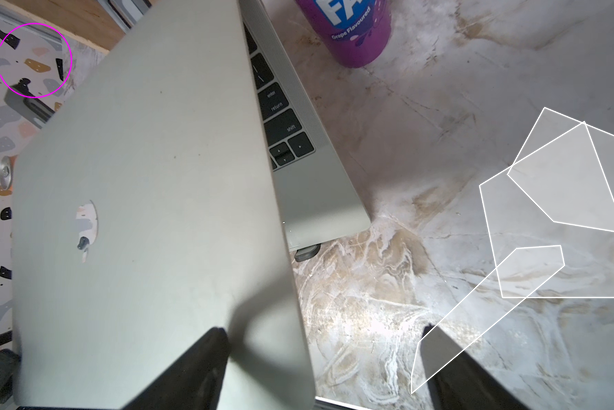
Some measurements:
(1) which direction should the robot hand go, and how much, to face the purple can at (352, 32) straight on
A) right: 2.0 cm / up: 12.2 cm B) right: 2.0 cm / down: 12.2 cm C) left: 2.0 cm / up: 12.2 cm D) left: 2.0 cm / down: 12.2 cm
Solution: A) right: 2.0 cm / up: 12.2 cm
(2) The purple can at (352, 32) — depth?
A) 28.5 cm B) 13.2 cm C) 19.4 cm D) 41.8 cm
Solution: C) 19.4 cm
